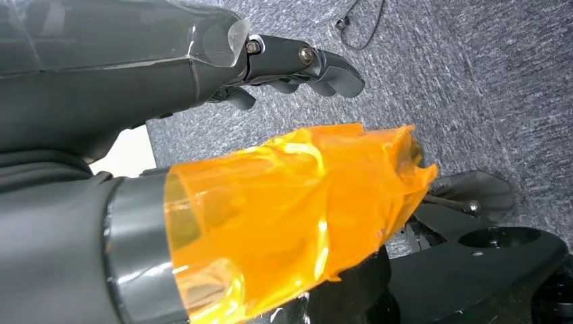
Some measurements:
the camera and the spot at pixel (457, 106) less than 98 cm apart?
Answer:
Yes
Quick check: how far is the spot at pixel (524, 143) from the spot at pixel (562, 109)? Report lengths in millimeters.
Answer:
64 mm
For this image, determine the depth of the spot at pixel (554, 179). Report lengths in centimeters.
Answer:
44.3 cm
